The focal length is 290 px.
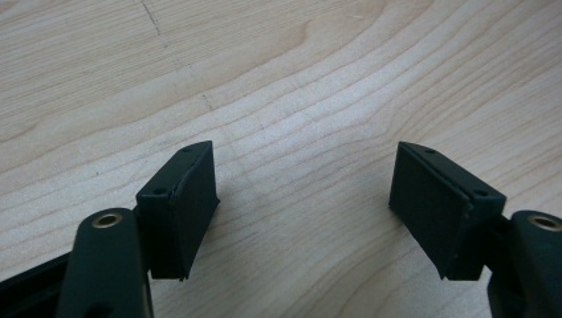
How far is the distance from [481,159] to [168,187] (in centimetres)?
12.0

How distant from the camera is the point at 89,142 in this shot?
0.119 metres

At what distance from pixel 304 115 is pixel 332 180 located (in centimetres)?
3.2

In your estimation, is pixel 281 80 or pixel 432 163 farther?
pixel 281 80

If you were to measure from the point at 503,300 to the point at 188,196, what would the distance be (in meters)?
0.074

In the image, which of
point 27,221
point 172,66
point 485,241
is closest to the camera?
point 485,241

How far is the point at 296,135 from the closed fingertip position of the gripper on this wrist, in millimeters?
16

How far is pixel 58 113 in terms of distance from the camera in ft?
0.411

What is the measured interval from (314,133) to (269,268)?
0.187ft

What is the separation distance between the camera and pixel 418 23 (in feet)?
0.506

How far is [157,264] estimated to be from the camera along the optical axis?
0.229 feet

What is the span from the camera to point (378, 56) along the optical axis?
143 millimetres

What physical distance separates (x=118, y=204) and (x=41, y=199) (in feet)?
0.096

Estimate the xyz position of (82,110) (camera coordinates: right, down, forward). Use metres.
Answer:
(-0.087, -0.022, 0.126)

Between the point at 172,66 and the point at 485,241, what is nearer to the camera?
the point at 485,241

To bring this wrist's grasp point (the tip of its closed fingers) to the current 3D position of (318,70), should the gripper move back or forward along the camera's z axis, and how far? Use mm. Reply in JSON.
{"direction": "forward", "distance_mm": 26}

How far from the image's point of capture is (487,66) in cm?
14.0

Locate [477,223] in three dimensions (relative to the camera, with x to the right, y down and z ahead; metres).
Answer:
(0.045, 0.014, 0.065)

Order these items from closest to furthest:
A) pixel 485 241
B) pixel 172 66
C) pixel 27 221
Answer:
pixel 485 241 → pixel 27 221 → pixel 172 66

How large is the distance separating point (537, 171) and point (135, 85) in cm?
17.6

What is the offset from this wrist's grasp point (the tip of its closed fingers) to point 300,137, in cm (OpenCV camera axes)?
(-0.2, -1.1, 1.0)

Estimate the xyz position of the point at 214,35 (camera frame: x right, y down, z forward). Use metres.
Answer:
(-0.035, -0.064, 0.148)

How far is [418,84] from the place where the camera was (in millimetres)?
135

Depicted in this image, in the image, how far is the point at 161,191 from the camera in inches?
2.64

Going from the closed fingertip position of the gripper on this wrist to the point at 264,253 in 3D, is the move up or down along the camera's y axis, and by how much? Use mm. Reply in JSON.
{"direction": "down", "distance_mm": 31}

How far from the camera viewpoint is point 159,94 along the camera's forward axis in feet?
0.429

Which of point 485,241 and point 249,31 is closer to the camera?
point 485,241
